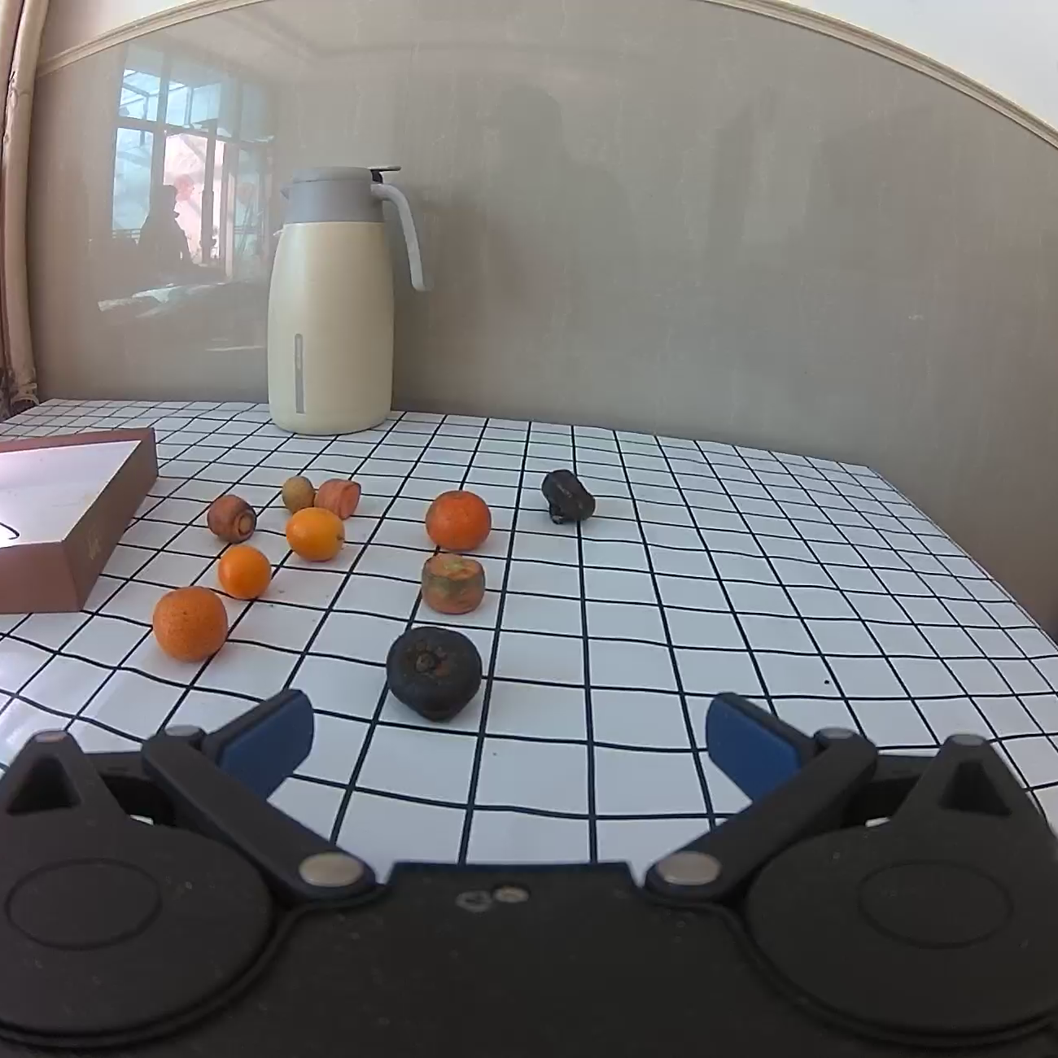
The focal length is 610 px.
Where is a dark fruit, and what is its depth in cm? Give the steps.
Position in the image: (435, 666)
Opposite edges: (395, 642), (473, 696)
Size in the image = sqrt((473 - 395)^2 + (696 - 642)^2) = 95 px
True size ≈ 4.2 cm
Distance = focal length * true size / size in the image = 610 * 4.2 / 95 = 27.0 cm
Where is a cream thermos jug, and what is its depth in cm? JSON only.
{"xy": [330, 284], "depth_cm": 51.4}
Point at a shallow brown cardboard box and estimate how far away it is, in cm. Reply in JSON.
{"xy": [19, 578], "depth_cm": 26.8}
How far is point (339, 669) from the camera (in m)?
0.28
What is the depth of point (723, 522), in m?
0.47
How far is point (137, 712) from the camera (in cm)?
23.4
